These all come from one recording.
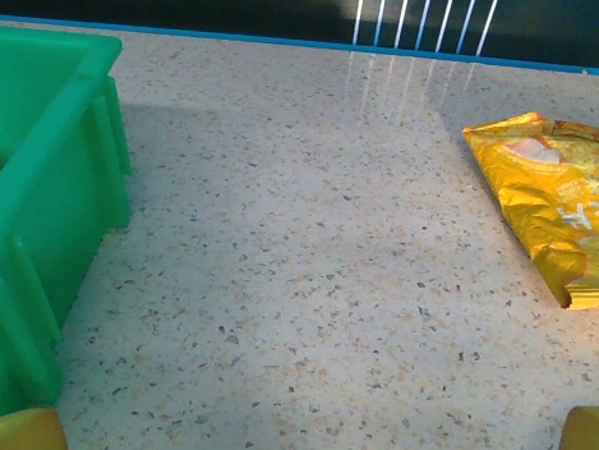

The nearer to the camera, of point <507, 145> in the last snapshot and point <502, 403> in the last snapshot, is point <502, 403> in the last snapshot.
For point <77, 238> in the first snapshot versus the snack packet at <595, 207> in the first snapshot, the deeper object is the snack packet at <595, 207> in the first snapshot.
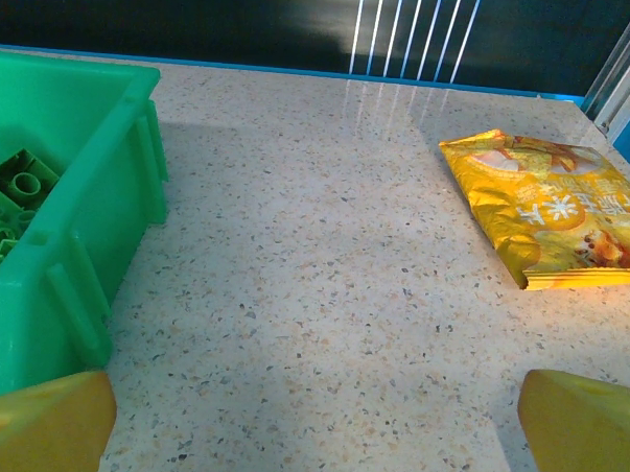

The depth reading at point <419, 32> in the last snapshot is 41 centimetres.
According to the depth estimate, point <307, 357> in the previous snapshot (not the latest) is 20 centimetres from the camera.
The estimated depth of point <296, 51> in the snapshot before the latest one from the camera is 40 centimetres.
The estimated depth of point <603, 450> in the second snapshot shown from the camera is 7 centimetres.
